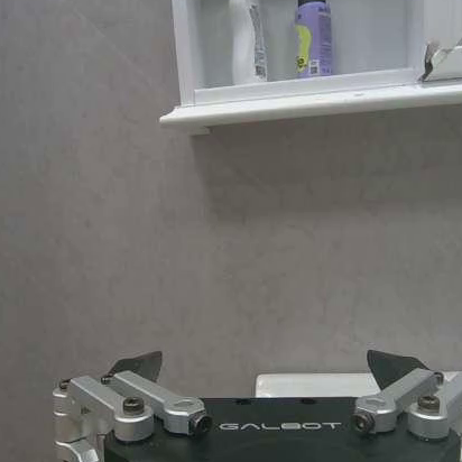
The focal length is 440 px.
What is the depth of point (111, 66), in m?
0.599
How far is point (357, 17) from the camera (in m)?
0.547
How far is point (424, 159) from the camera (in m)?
0.574
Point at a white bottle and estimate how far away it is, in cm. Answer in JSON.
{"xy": [247, 34], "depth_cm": 51.4}
